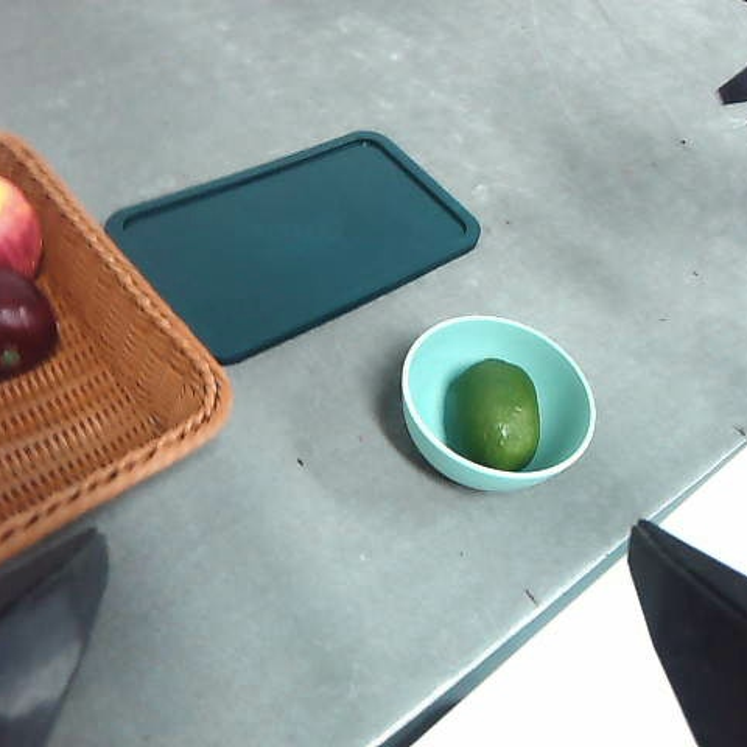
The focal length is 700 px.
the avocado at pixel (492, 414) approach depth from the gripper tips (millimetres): 295
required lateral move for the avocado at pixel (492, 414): right
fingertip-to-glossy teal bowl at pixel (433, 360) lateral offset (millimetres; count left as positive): -40
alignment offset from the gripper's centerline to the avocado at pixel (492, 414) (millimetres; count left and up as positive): (-74, -105)
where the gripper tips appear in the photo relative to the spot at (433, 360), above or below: below
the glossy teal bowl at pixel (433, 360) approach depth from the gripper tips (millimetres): 334
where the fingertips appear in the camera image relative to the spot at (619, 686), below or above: above
